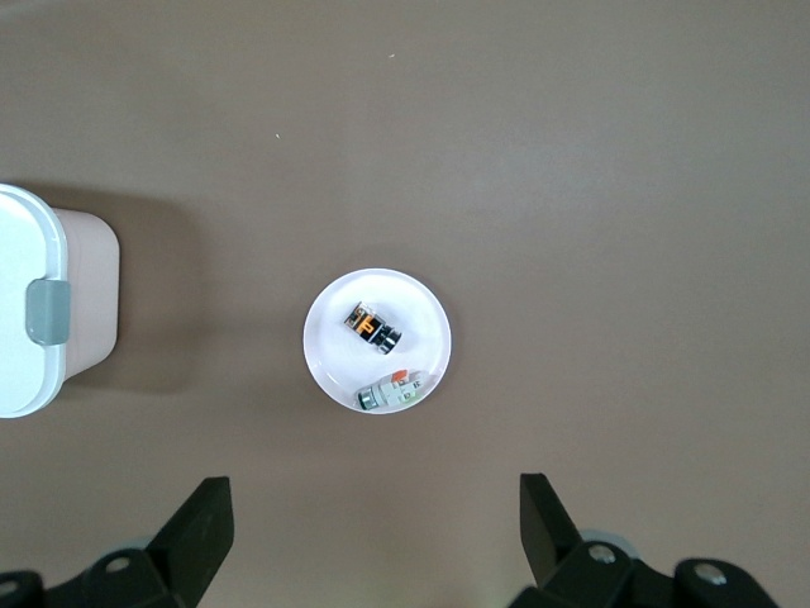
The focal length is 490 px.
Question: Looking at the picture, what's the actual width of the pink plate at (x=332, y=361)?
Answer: 187 millimeters

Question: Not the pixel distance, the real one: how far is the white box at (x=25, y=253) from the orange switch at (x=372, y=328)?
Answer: 360 millimeters

